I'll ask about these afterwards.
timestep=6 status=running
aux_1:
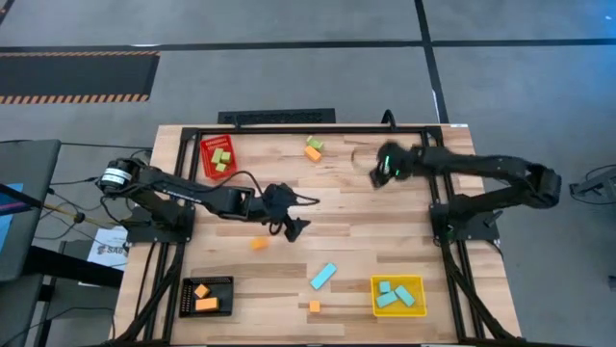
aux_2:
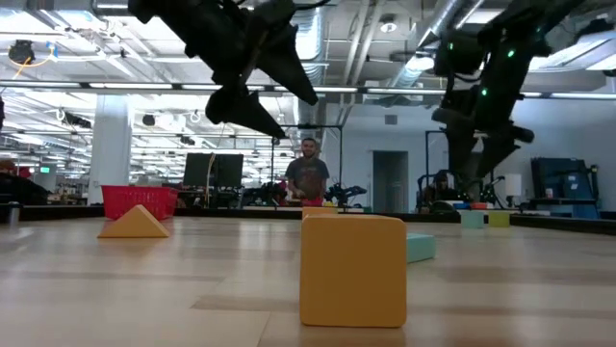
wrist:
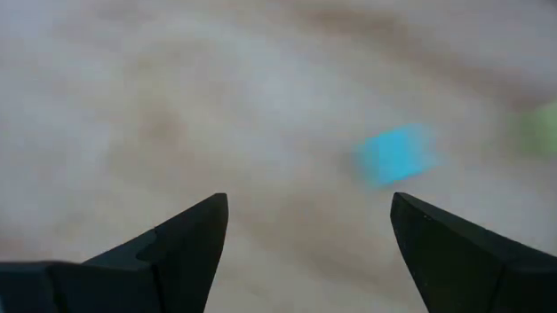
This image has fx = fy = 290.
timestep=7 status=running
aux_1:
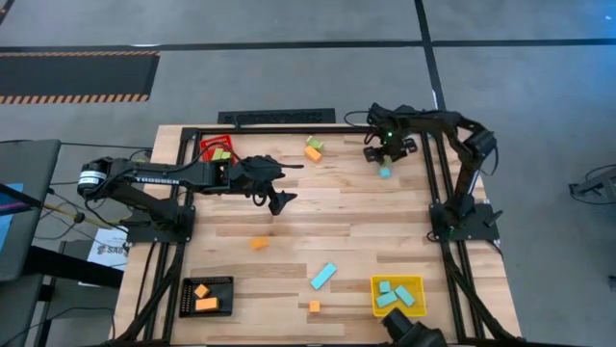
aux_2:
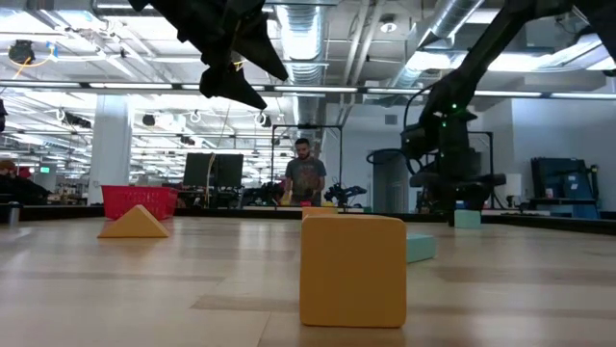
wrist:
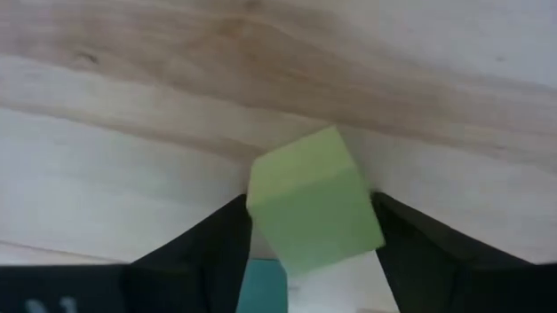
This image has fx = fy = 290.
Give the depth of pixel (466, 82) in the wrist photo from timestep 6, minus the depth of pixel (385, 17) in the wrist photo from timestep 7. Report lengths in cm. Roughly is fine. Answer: 11 centimetres.
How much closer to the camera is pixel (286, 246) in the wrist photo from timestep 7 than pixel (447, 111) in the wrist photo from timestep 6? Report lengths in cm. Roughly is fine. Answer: 11 centimetres.
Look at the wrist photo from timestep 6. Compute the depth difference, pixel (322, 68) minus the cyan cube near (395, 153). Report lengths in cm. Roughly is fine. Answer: 4 centimetres.
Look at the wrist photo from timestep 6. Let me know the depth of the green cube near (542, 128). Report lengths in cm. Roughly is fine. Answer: 19 centimetres.
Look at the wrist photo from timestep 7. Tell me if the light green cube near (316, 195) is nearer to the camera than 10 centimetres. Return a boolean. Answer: True
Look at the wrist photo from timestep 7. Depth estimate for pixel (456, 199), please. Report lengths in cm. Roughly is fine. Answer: 11 centimetres.
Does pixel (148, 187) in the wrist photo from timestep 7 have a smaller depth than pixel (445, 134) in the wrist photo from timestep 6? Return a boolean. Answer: True
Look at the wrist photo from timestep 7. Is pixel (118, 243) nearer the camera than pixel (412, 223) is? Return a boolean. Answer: False
